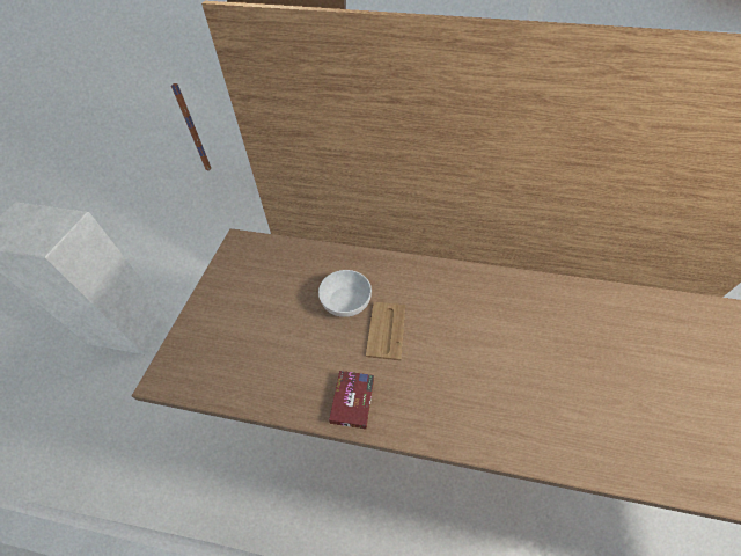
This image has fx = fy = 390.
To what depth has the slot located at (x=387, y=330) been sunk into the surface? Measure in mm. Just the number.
7

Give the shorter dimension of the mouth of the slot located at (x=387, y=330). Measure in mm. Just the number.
23

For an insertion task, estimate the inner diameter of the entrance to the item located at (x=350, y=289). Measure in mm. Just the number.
131

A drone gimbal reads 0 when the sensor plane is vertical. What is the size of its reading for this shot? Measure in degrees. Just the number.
52

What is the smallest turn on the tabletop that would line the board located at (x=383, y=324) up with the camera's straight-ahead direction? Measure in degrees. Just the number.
8

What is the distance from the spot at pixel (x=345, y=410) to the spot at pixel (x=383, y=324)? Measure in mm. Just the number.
246

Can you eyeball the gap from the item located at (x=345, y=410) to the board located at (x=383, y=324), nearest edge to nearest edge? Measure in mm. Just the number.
55

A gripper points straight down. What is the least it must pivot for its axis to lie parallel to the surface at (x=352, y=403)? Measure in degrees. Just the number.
90

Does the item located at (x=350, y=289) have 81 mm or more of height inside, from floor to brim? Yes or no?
no

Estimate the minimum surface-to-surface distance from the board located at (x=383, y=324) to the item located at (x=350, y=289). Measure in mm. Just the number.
18

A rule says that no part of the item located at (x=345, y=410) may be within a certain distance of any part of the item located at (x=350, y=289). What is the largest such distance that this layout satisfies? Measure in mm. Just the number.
141

